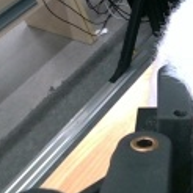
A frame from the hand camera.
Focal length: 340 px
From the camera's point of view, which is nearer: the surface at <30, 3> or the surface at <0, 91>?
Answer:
the surface at <30, 3>
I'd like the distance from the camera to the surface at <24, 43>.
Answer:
1.98 m
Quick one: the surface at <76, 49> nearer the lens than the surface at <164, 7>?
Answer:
no
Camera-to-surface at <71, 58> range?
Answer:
1.73 m
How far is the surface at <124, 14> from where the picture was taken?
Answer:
1.83 m
